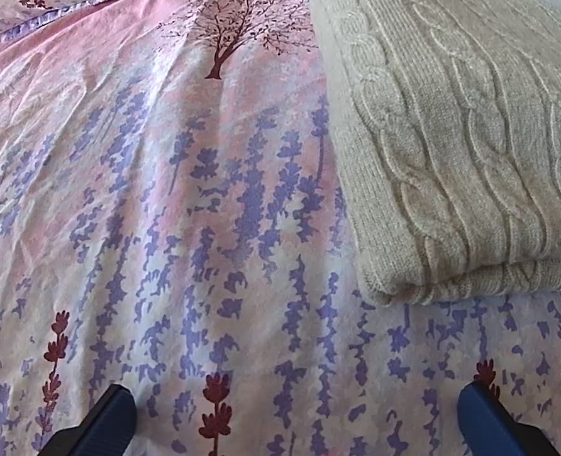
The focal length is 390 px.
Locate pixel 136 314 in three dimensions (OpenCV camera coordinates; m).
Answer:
(-0.048, 0.027, 0.120)

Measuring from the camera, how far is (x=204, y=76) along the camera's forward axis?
0.181m

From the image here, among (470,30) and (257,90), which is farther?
(257,90)

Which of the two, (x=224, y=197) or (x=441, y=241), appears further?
(x=224, y=197)

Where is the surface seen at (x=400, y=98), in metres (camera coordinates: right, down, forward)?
(0.035, -0.039, 0.107)

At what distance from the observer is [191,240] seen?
0.130 meters

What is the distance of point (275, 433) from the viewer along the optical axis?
0.097m

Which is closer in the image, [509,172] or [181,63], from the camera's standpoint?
[509,172]

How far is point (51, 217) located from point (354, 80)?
0.433 ft

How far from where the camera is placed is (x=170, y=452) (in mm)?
95

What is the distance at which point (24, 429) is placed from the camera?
0.100m

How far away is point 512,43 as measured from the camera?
4.40 inches

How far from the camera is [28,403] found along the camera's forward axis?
0.105 meters

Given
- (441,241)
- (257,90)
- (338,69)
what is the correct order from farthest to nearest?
(257,90) > (338,69) > (441,241)

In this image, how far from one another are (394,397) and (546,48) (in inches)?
5.62

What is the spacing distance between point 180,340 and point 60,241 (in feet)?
0.234

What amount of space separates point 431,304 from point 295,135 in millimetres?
86

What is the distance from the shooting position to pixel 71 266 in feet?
0.436

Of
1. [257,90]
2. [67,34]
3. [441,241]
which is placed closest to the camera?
[441,241]

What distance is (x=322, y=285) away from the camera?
4.82 inches

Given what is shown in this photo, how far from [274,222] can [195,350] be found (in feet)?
0.169

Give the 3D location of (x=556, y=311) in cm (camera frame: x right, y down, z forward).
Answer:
(10.3, 2.7, 11.5)

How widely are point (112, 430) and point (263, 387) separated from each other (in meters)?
0.045
